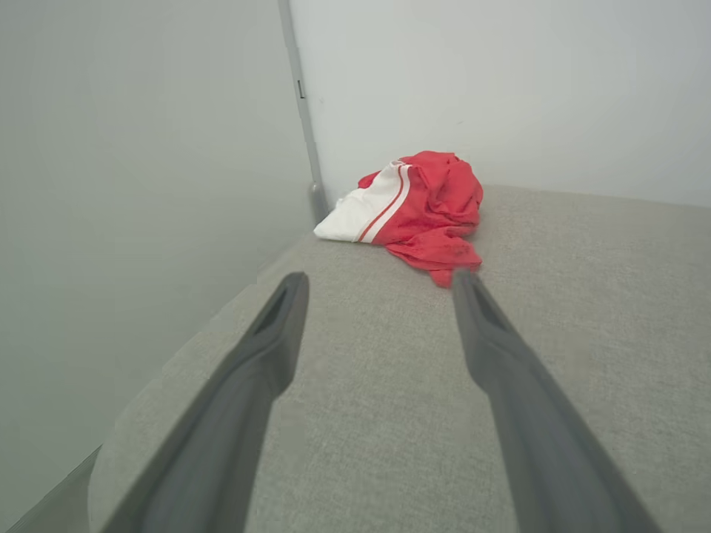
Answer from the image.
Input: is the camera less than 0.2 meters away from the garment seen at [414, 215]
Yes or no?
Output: No.
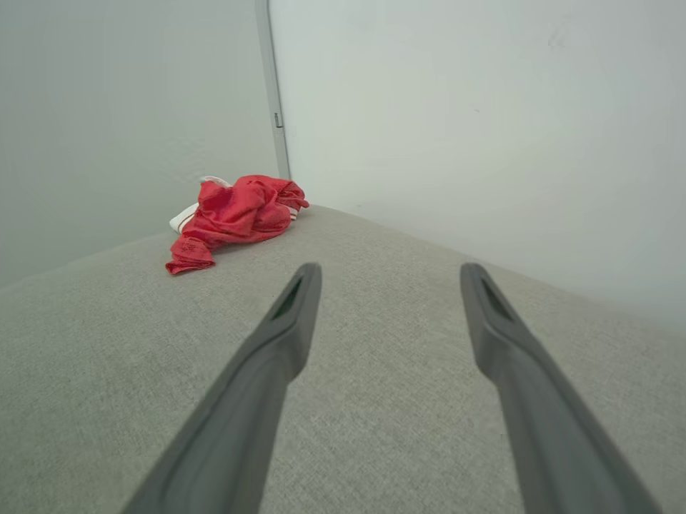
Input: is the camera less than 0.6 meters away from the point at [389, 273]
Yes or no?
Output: Yes.
